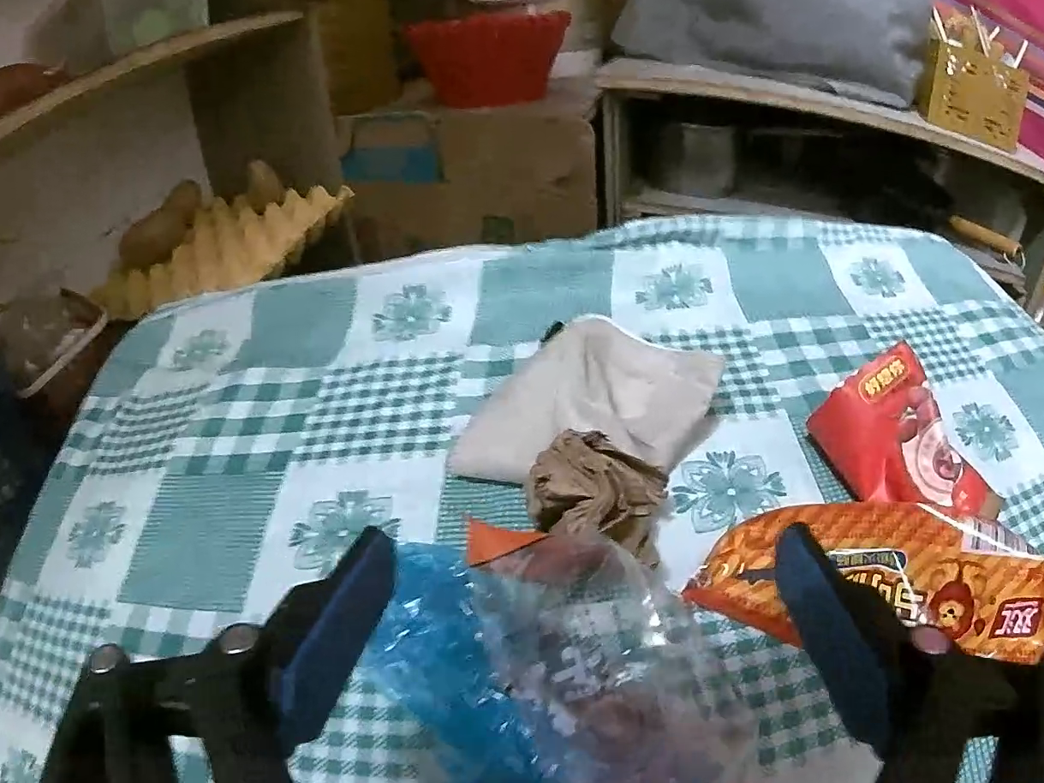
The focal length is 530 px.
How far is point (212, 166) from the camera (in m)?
0.611
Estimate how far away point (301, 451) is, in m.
0.225
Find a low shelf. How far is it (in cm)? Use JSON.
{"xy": [840, 104], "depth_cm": 55.9}
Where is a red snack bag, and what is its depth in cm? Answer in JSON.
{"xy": [896, 438], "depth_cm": 18.5}
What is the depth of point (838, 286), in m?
0.324
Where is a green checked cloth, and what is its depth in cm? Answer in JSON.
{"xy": [258, 395], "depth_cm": 25.3}
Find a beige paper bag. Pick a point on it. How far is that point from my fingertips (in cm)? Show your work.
Where the fingertips would meet: pixel (581, 529), depth ≈ 13.1 cm
Beige paper bag: pixel (600, 395), depth ≈ 21.5 cm
Ahead = object depth − fingertip depth = 21.5 − 13.1 = 8.4 cm
Right of the fingertips ≈ 0.8 cm
Down from the fingertips ≈ -3.3 cm
Total distance = √(ahead² + right² + down²) = √(8.4² + 0.8² + (-3.3)²) = 9.1 cm
